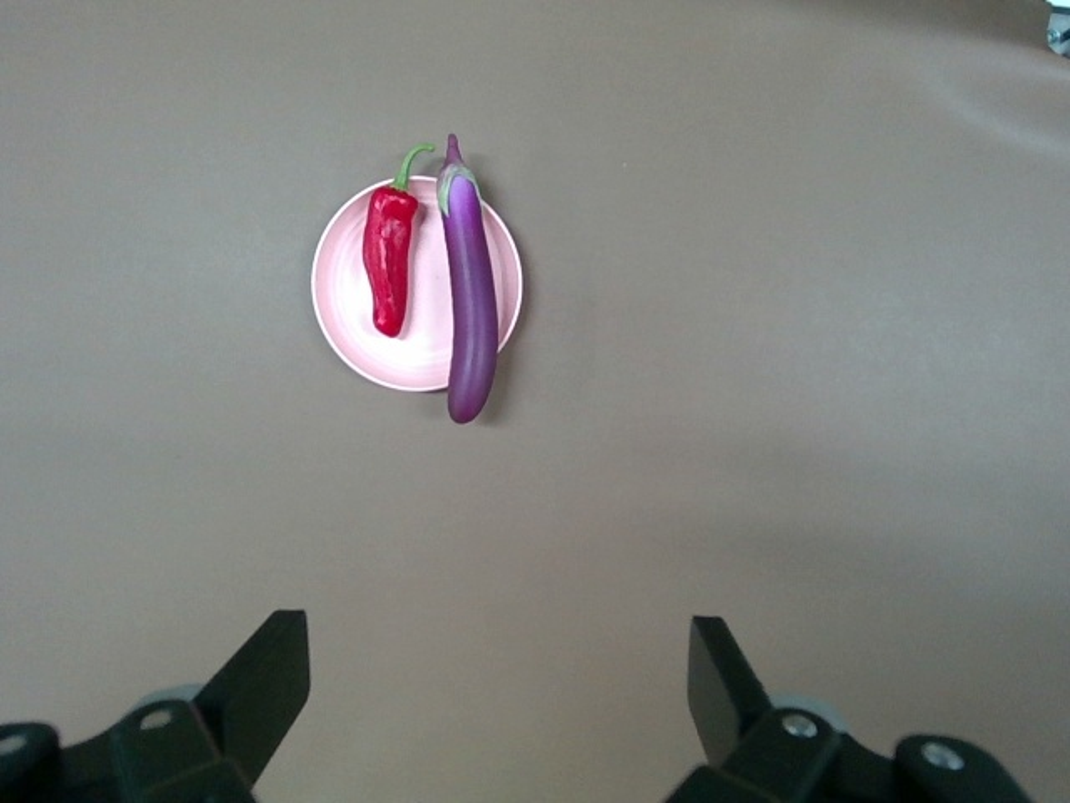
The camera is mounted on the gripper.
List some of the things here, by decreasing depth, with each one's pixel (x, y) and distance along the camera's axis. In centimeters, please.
1. pink plate: [417, 360], 62.6 cm
2. red chili pepper: [388, 230], 58.0 cm
3. purple eggplant: [475, 313], 55.6 cm

